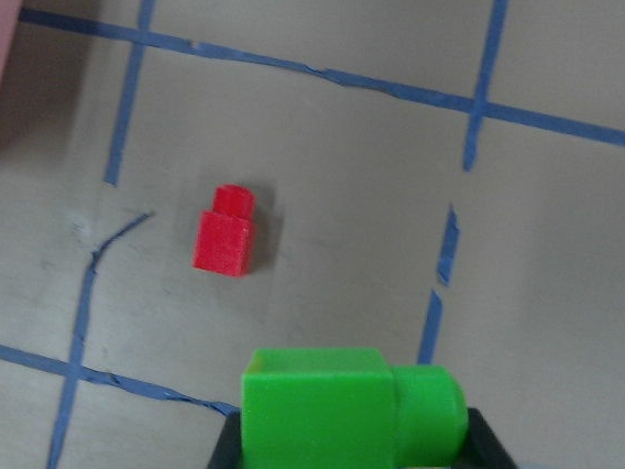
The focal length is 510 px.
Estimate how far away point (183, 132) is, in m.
0.357
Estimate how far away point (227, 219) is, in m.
0.323
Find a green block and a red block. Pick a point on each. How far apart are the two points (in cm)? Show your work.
Green block: at (335, 418), depth ≈ 12.7 cm
Red block: at (227, 228), depth ≈ 32.3 cm
Gap across the image ≈ 8.3 cm
Depth gap = 32.3 − 12.7 = 19.6 cm
Straight-line distance = √(gap across the image² + depth gap²) = √(8.3² + 19.6²) = 21.3 cm
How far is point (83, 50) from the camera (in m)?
0.361
